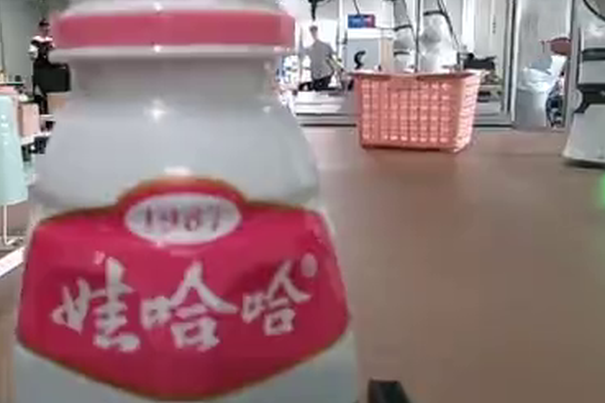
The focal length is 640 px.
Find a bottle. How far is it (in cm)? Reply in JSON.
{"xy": [186, 371], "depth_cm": 8.6}
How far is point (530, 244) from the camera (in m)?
0.634
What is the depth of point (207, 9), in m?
0.089
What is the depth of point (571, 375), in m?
0.367
